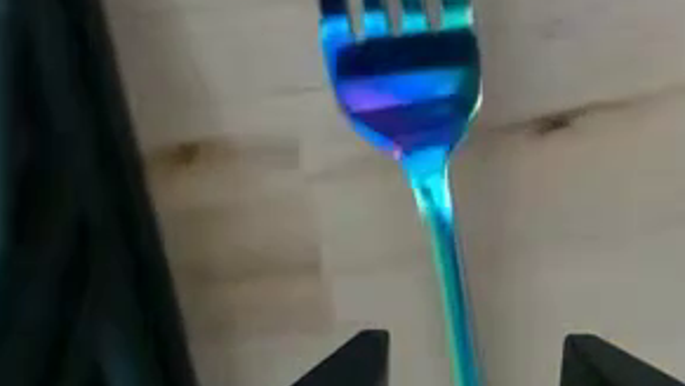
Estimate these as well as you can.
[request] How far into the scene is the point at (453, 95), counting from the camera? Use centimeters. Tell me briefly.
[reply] The point at (453, 95) sits about 13.2 cm away.
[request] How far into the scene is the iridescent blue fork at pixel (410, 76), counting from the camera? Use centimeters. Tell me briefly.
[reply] The iridescent blue fork at pixel (410, 76) sits about 13.3 cm away.
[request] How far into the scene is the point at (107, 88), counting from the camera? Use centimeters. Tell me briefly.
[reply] The point at (107, 88) sits about 15.8 cm away.
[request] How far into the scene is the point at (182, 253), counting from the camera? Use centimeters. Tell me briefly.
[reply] The point at (182, 253) sits about 16.7 cm away.
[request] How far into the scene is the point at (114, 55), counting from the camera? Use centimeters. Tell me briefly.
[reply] The point at (114, 55) sits about 16.0 cm away.
